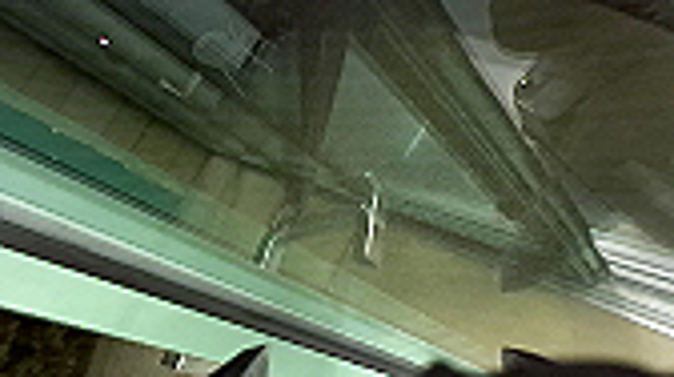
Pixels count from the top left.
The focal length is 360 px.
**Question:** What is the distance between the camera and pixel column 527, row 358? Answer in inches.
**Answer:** 4.2

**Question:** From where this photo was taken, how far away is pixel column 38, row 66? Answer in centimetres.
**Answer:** 20.1

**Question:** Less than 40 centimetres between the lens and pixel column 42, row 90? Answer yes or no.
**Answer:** Yes.

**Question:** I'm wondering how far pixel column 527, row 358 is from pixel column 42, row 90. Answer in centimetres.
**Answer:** 25.7

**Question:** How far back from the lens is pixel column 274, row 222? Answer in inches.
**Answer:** 12.4

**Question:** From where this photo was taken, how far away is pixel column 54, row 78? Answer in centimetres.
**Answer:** 20.7

